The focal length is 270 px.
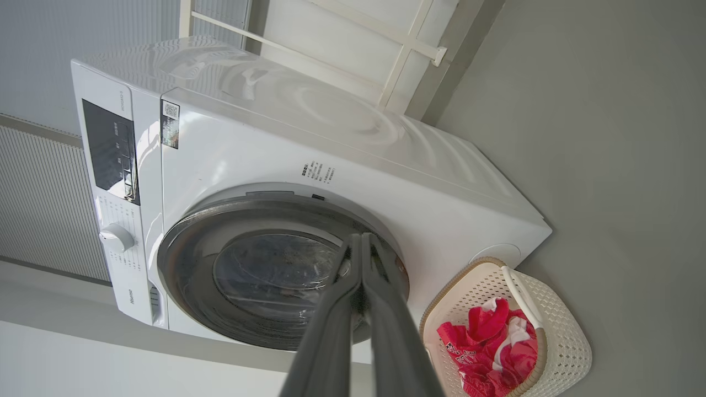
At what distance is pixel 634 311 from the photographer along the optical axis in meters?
0.348

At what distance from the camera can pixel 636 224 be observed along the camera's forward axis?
37.6cm

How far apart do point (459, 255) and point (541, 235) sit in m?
0.155

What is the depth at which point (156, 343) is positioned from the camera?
157.7 centimetres

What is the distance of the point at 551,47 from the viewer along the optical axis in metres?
0.631

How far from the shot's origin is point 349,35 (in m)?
1.141

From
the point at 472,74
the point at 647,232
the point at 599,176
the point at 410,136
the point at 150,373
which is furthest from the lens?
the point at 150,373

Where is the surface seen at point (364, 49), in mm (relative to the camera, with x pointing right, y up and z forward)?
(67, 645, 1172)

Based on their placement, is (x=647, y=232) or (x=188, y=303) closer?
(x=647, y=232)

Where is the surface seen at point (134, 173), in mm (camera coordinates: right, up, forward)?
(-346, 38, 429)

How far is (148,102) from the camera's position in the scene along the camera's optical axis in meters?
0.363

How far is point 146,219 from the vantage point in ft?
1.562

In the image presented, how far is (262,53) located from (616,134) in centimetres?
121.3

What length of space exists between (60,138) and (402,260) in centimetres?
178.7

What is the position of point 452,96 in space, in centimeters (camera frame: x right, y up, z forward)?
(42.0, 41.0, 109.0)

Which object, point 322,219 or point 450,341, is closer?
point 322,219

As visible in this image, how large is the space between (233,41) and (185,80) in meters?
0.854

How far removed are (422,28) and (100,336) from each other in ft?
7.804

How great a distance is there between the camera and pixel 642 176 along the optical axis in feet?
1.255

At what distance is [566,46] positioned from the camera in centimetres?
58.6

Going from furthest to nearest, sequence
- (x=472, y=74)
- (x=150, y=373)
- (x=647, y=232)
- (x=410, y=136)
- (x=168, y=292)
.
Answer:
(x=150, y=373) > (x=472, y=74) > (x=410, y=136) > (x=168, y=292) > (x=647, y=232)

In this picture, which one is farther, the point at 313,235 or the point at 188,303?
the point at 188,303

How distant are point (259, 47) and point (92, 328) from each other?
1.873 metres
